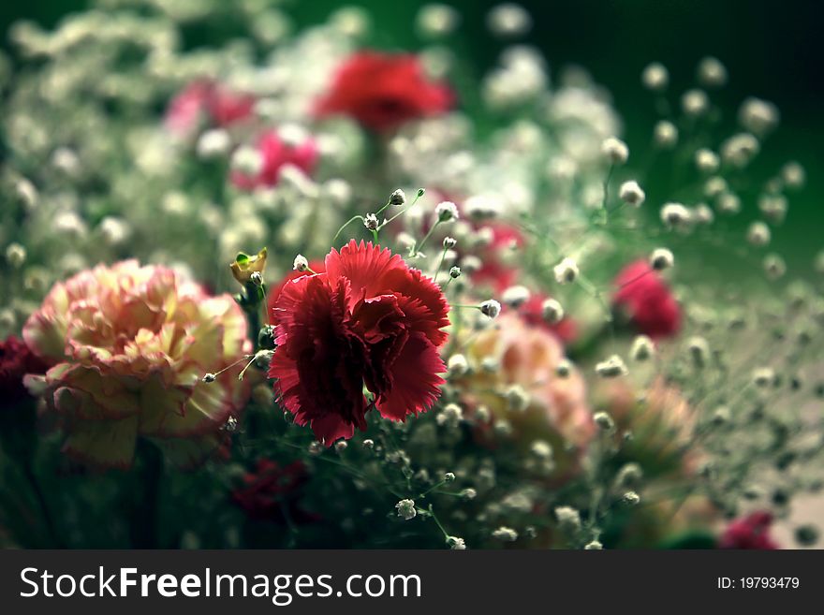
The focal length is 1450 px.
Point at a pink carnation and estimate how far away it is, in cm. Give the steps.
Pixel: (138, 361)
Edges: (23, 328), (244, 397)
Size in the image = sqrt((244 - 23)^2 + (397 - 328)^2) = 232 px
Actual size ≈ 6.6 cm
Distance from the camera = focal length * actual size / size in the image = 1450 * 6.6 / 232 = 41.2 cm
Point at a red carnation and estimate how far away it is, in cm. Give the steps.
Pixel: (359, 341)
Edges: (304, 423), (407, 266)
Size in the image = sqrt((407 - 304)^2 + (423 - 266)^2) = 188 px
Actual size ≈ 5.0 cm
Distance from the camera = focal length * actual size / size in the image = 1450 * 5.0 / 188 = 38.6 cm
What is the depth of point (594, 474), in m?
0.482
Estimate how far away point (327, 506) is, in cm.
46.1
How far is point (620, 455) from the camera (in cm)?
49.5
